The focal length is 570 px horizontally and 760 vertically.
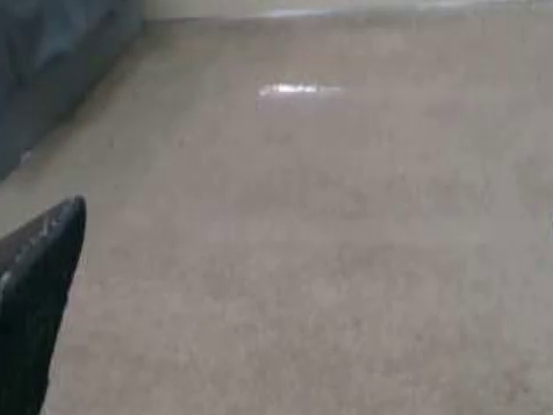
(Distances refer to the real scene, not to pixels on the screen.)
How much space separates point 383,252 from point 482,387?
0.20 m

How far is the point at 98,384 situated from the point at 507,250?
48.2cm

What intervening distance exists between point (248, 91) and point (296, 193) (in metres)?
0.34

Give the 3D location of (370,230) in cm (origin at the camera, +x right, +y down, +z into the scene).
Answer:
(12.0, 2.3, 74.0)

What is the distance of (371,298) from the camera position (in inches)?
25.11

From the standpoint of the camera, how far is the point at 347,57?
47.17 inches

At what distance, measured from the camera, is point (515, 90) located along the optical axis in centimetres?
103.1

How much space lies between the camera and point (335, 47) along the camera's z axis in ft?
4.10

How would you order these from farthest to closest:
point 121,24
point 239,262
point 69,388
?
1. point 121,24
2. point 239,262
3. point 69,388

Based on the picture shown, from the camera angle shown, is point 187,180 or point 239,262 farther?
point 187,180

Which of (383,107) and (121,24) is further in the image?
(121,24)

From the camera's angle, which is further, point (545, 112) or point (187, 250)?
point (545, 112)

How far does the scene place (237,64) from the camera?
4.015ft

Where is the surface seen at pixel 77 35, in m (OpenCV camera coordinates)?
(-0.362, -0.233, 1.021)

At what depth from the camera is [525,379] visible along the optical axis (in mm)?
533

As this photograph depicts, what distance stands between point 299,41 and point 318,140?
0.40m

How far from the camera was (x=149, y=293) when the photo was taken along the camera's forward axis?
66.1cm

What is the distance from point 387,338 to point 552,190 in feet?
1.13

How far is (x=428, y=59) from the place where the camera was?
115.8 centimetres

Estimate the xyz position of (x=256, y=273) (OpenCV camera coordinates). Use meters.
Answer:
(-0.025, 0.060, 0.684)

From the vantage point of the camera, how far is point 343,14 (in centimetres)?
141.1

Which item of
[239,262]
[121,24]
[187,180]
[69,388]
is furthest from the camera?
[121,24]

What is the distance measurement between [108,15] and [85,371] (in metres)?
0.74
